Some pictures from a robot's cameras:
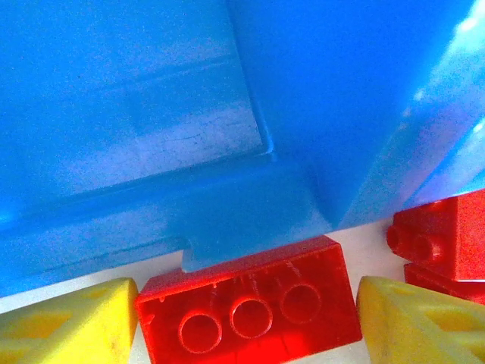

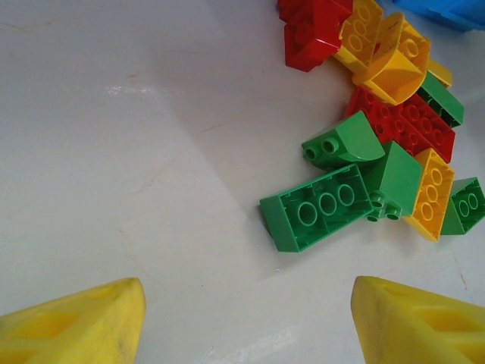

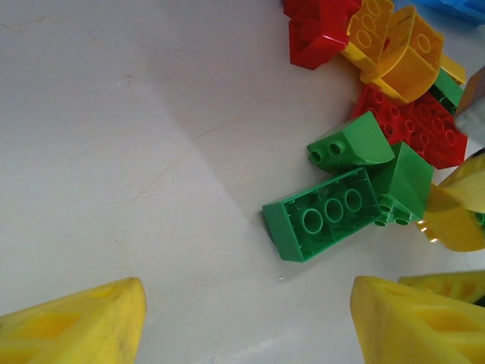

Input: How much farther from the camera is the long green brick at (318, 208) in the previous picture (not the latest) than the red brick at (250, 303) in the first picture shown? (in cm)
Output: 7.8 cm.
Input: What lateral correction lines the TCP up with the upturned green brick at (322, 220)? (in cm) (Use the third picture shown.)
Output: Right 3.9 cm.
